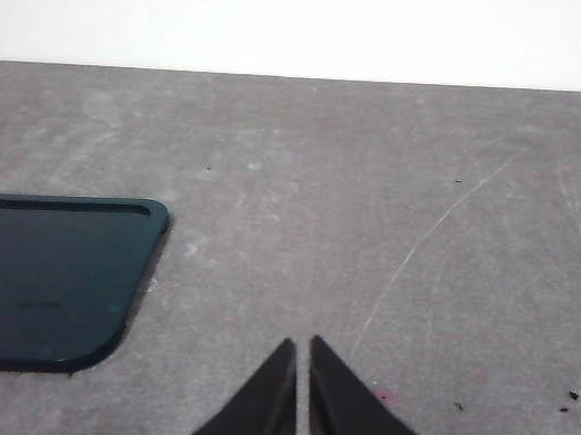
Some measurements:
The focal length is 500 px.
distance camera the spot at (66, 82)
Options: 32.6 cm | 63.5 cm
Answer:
63.5 cm
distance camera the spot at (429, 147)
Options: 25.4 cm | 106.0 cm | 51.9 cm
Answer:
51.9 cm
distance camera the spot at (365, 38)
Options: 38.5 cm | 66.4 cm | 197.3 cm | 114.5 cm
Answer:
66.4 cm
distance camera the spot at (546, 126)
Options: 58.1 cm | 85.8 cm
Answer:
58.1 cm
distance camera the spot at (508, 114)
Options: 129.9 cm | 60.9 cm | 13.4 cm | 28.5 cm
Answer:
60.9 cm
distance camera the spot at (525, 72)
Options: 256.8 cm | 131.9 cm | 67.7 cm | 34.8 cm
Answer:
67.7 cm
